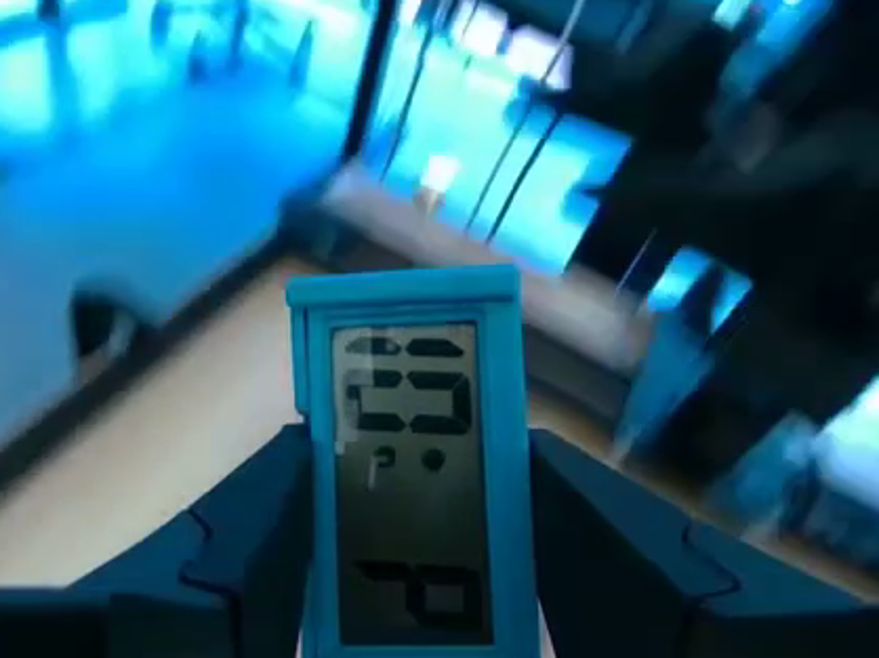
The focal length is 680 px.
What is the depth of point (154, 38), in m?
2.73
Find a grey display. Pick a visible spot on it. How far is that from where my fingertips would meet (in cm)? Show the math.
Where the fingertips would meet: at (414, 458), depth ≈ 11.0 cm
Grey display: at (413, 549), depth ≈ 9.5 cm
Ahead = object depth - fingertip depth = 9.5 - 11.0 = -1.5 cm
Right of the fingertips ≈ -0.1 cm
Down from the fingertips ≈ 1.0 cm
Total distance = sqrt(ahead^2 + right^2 + down^2) = sqrt((-1.5)^2 + (-0.1)^2 + 1.0^2) = 1.8 cm
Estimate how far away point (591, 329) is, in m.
0.60
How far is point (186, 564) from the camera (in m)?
0.06
